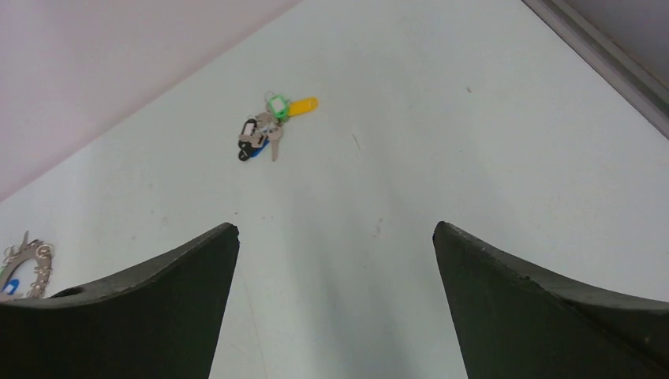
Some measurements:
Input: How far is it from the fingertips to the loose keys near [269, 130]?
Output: roughly 0.351 m
